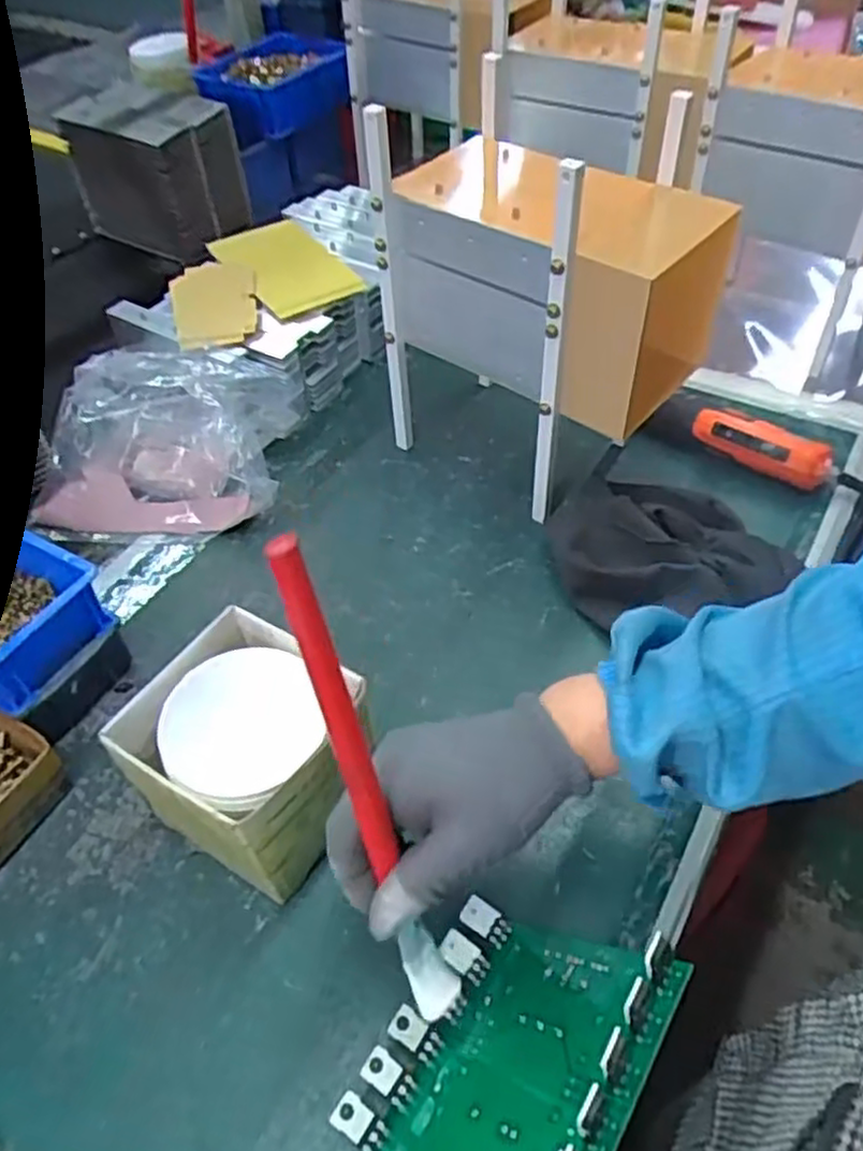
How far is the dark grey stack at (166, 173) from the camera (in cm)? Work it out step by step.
Opposite edges: (127, 80), (189, 266)
Actual span parallel to the image plane ≈ 25.1 cm
Span in the image = sqrt((189 - 127)^2 + (266 - 80)^2) = 196 px
Focal length ≈ 770 px
Distance = focal length * actual span / span in the image = 770 * 25.1 / 196 = 98.6 cm
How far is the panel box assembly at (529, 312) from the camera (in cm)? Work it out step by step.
Opposite edges: (537, 152), (537, 522)
Actual span parallel to the image plane ≈ 28.8 cm
Span in the image = 522 - 152 = 370 px
Distance = focal length * actual span / span in the image = 770 * 28.8 / 370 = 59.9 cm
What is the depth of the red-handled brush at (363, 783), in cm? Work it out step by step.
Opposite edges: (283, 534), (443, 1014)
Actual span parallel to the image plane ≈ 22.2 cm
Span in the image = sqrt((443 - 283)^2 + (1014 - 534)^2) = 506 px
Distance = focal length * actual span / span in the image = 770 * 22.2 / 506 = 33.8 cm
